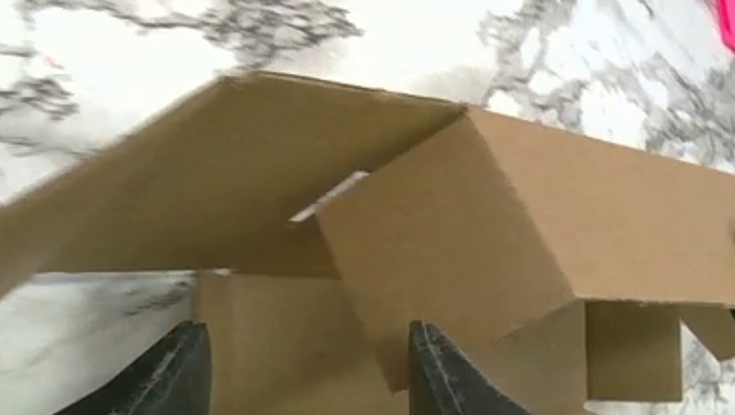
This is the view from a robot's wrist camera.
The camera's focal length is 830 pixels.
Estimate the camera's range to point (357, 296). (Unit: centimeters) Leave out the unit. 17.2
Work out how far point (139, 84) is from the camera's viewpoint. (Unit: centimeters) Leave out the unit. 23.5
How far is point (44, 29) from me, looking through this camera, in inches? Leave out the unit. 8.6
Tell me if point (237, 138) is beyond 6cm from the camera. Yes.
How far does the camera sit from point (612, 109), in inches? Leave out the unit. 16.8
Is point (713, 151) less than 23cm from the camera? No.
